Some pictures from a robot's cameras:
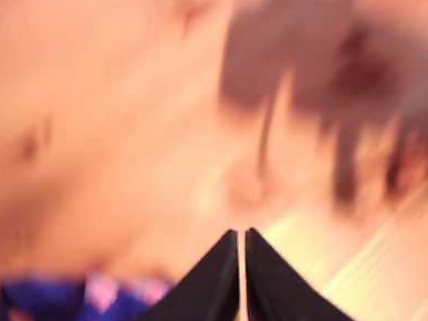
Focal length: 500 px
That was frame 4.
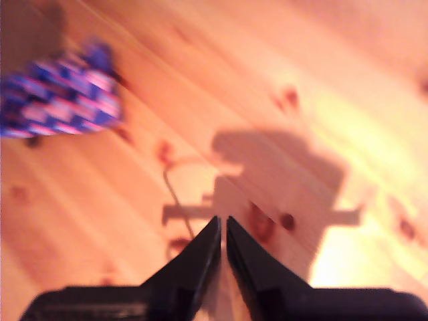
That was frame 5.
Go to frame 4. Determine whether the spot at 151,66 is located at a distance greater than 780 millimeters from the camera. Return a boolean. False
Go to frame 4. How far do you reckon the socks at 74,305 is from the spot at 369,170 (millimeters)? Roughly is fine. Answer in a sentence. Going straight from the socks at 74,305 to the spot at 369,170 covers 202 millimeters.
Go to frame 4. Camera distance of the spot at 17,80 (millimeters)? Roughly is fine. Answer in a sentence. The spot at 17,80 lies at roughly 327 millimeters from the camera.
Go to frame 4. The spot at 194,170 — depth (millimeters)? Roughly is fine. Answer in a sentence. The depth of the spot at 194,170 is 320 millimeters.
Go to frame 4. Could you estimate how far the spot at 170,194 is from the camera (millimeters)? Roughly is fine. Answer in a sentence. The camera depth at the spot at 170,194 is 313 millimeters.
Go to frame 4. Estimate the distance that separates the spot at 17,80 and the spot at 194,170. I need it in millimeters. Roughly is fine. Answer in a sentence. The segment joining the spot at 17,80 and the spot at 194,170 has a length of 129 millimeters.
